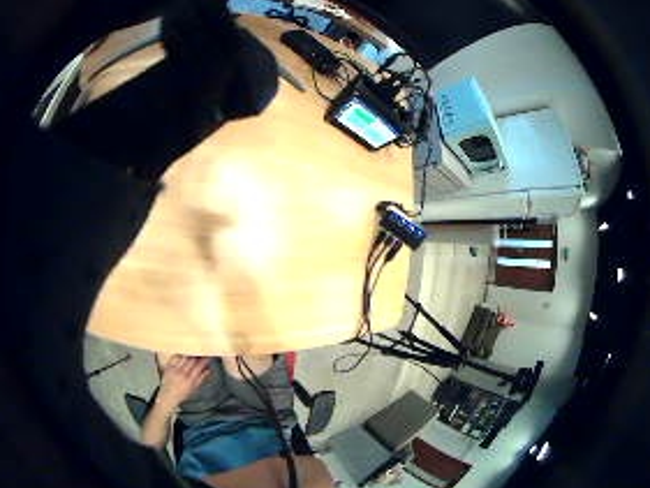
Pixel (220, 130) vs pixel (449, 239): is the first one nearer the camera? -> yes
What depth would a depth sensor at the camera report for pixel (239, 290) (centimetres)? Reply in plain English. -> Roughly 23.8 centimeters.
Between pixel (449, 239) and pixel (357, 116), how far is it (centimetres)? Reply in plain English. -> That's roughly 149.0 centimeters.
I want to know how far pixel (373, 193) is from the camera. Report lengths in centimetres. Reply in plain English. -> I'd estimate 35.3 centimeters.
